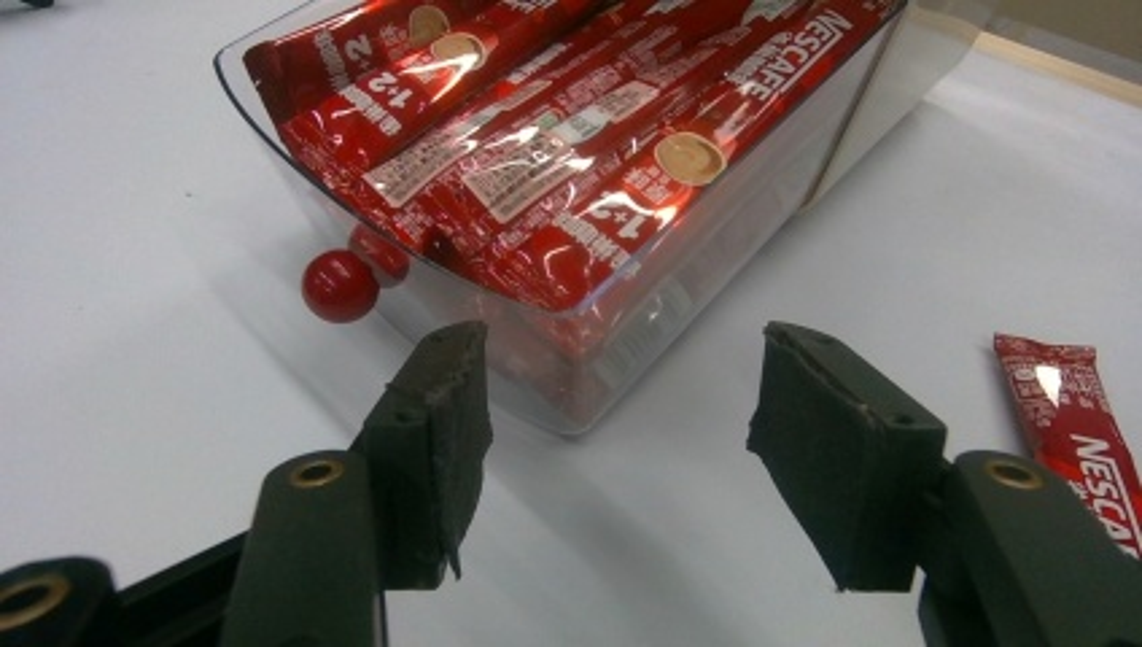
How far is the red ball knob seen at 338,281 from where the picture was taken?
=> 13.1 cm.
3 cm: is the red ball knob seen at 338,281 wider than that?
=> Nope.
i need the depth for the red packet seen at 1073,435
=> 14.8 cm.
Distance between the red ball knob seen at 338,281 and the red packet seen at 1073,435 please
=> 18.5 cm.
